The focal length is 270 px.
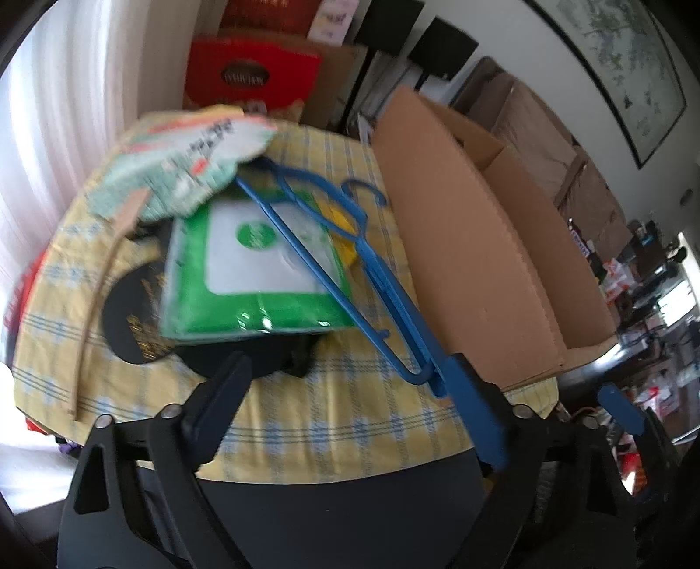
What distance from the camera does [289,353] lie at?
0.499 feet

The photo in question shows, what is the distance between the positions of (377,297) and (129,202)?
22.5 centimetres

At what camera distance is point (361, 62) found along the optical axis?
2.226ft

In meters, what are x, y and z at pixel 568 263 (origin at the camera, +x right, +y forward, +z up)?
(0.302, 0.276, 0.027)

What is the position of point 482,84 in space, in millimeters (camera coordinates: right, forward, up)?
(558, 780, 817)

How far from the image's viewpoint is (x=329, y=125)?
70.8cm

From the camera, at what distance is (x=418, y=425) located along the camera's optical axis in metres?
0.173

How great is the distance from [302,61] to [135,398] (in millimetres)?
634

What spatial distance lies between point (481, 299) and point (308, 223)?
13.3 cm

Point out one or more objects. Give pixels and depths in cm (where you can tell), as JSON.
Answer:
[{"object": "yellow checked tablecloth", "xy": [350, 429], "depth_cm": 15.5}, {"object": "green wipes packet", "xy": [254, 263], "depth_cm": 15.5}, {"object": "printed paper packet", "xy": [188, 158], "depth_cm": 17.2}, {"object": "thin wooden stick", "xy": [96, 307]}]

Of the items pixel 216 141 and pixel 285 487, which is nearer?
pixel 285 487

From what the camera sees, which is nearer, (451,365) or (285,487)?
(451,365)

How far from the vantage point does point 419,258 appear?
0.768 ft

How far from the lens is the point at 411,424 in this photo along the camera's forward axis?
0.563 feet

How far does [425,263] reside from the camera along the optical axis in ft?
0.743

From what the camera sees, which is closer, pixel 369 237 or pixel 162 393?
pixel 162 393

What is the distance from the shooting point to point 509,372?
13.6cm

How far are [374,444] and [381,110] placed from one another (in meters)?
1.151
